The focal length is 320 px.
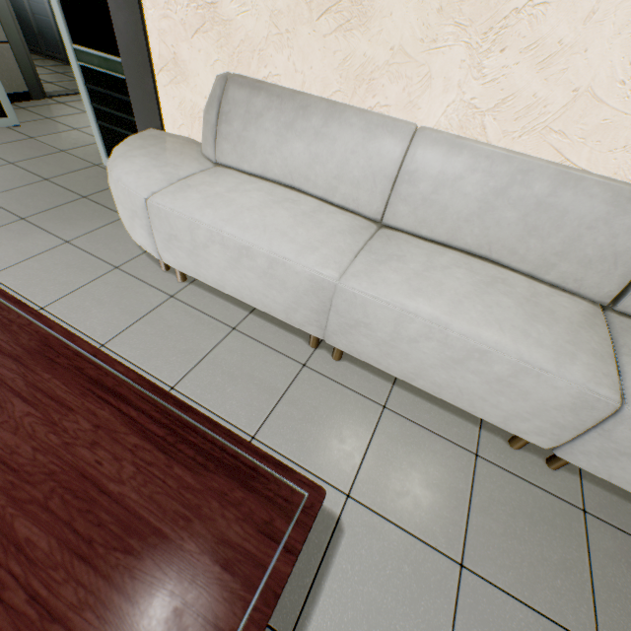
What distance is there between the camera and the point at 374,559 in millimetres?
1232

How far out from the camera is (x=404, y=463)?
151 centimetres

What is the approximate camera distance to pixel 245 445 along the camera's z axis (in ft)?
3.11

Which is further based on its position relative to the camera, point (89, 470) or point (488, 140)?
point (488, 140)

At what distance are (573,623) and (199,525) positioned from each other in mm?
1451

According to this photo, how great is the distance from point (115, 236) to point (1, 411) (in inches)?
74.1

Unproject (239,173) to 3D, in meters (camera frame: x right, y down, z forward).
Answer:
(-0.50, -0.94, 2.08)

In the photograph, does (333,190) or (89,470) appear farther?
(333,190)

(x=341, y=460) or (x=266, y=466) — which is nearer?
(x=266, y=466)

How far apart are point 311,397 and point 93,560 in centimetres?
109

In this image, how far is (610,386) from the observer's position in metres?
1.23

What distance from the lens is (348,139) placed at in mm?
1736

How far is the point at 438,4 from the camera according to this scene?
1.43m

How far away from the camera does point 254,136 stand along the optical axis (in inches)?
75.8

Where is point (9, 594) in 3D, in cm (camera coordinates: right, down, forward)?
(-65, 59, 67)

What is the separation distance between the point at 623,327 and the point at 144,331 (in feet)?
8.10

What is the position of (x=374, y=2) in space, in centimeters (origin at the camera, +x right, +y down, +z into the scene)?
(28, -151, 152)

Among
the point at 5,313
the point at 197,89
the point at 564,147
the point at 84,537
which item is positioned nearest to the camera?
the point at 84,537

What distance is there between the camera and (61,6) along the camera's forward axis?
7.93 ft

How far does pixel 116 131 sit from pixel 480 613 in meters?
4.12

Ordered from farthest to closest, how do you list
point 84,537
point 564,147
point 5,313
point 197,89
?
point 197,89 → point 564,147 → point 5,313 → point 84,537

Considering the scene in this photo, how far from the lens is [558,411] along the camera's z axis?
1316 millimetres

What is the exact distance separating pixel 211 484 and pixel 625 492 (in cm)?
199
